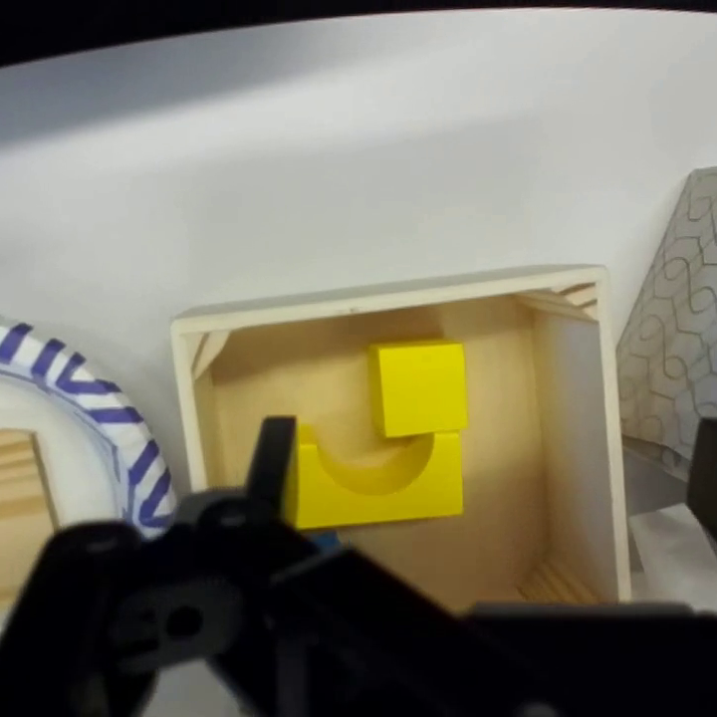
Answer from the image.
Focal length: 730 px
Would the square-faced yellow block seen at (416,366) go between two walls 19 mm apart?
No.
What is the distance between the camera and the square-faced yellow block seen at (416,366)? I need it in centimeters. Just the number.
24.1
